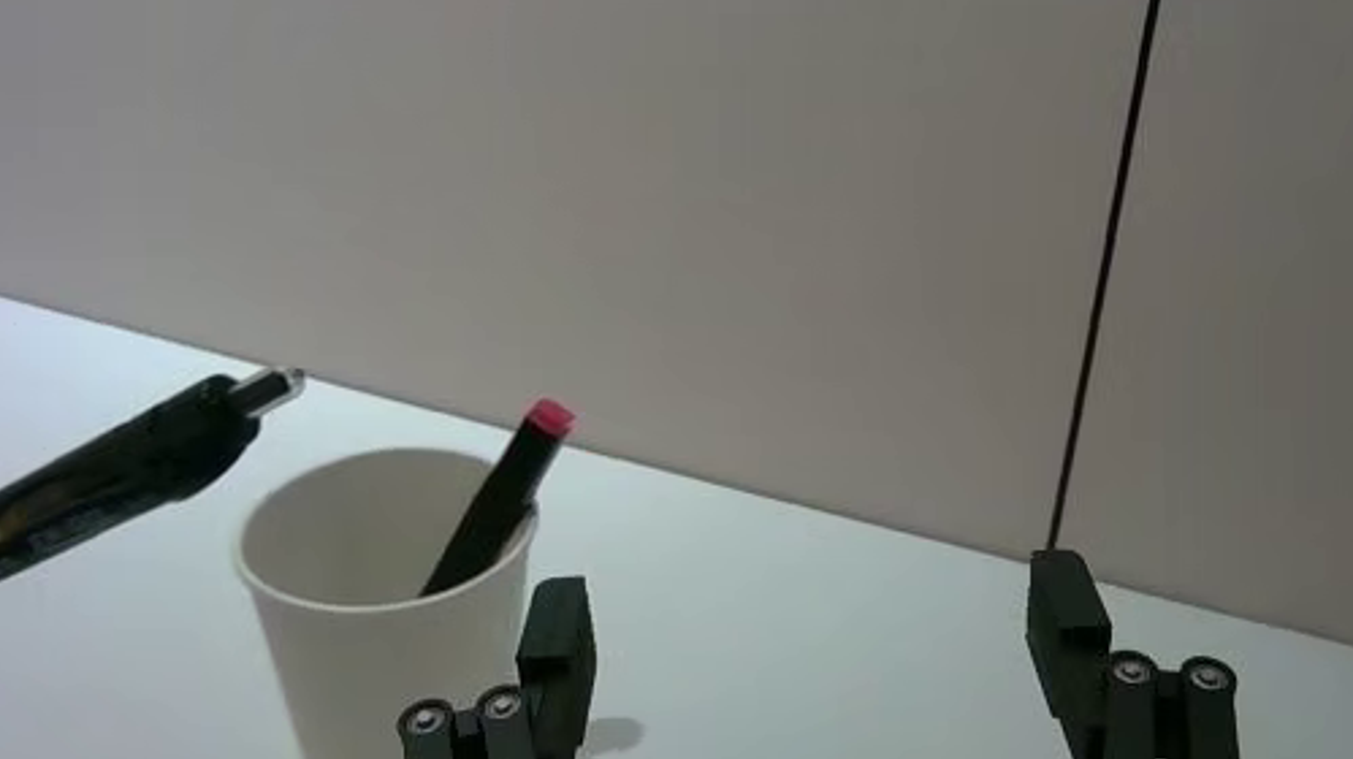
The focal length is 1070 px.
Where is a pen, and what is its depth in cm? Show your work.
Location: (155, 459)
Endpoints: (92, 442), (130, 518)
Apparent span = sqrt((130 - 92)**2 + (518 - 442)**2) = 85 px
True span ~ 1.9 cm
Depth = focal length * true span / apparent span = 1070 * 1.9 / 85 = 23.9 cm
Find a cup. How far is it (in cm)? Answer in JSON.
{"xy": [342, 546], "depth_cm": 34.5}
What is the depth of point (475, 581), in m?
0.302
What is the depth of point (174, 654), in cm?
40.8
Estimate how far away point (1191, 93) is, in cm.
39.3
